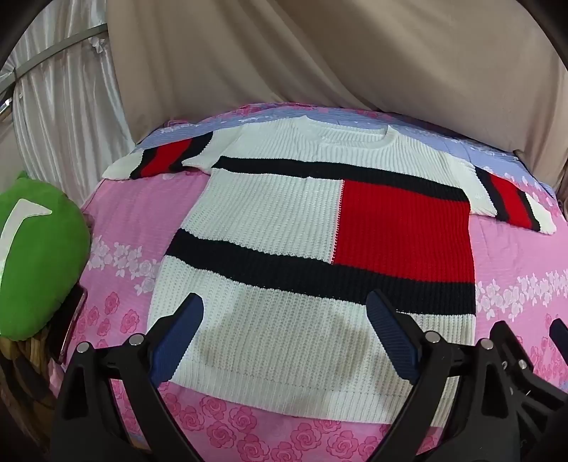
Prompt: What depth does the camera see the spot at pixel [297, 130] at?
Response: Roughly 453 millimetres

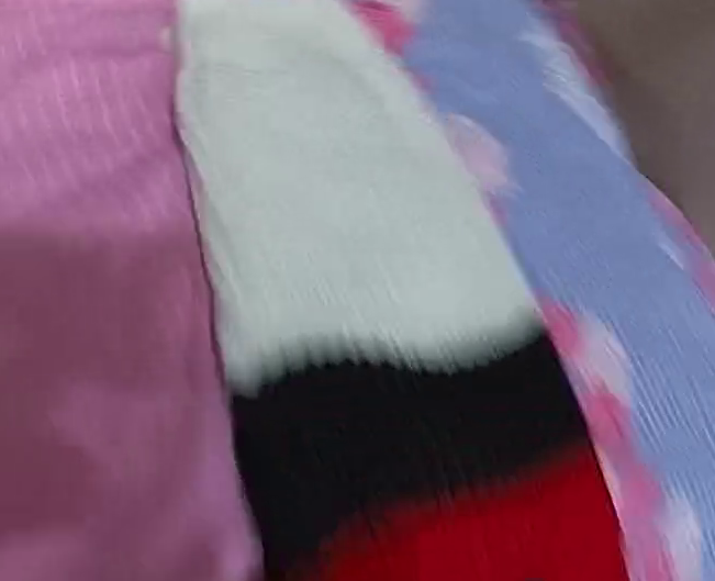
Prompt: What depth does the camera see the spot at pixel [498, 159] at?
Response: Roughly 272 millimetres

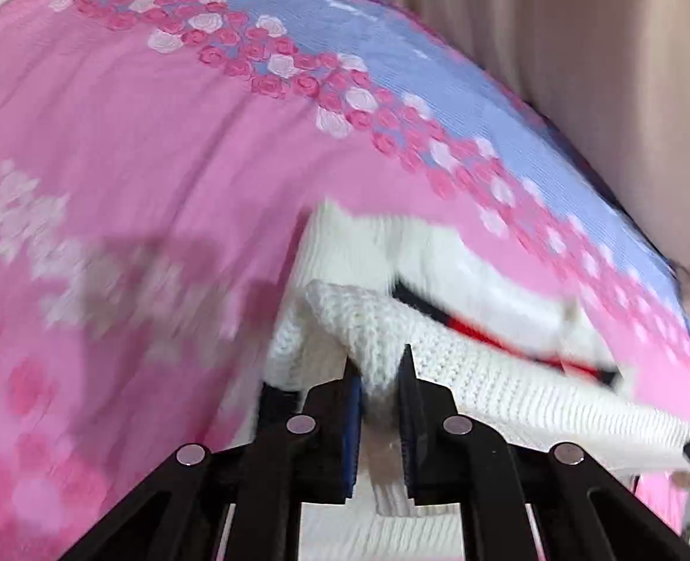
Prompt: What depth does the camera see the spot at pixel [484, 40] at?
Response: Roughly 472 millimetres

